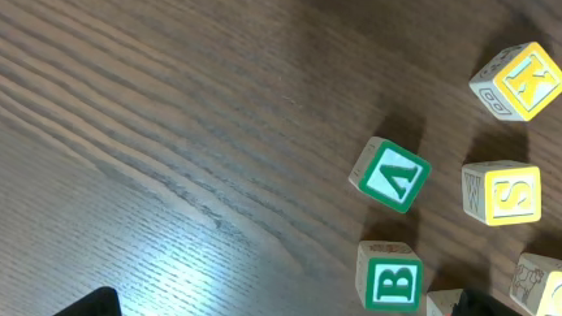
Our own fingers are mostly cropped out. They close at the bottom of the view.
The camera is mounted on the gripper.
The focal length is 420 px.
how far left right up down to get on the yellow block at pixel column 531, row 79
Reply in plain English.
In its own frame, the gripper should go toward the yellow block at pixel column 531, row 79 by 12.8 cm right and 1.5 cm up.
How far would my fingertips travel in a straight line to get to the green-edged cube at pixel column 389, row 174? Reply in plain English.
The separation between the fingertips and the green-edged cube at pixel column 389, row 174 measures 14.2 cm.
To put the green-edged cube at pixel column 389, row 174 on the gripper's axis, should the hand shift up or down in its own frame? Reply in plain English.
In the gripper's frame, pointing straight at the green-edged cube at pixel column 389, row 174 requires the gripper to move down.
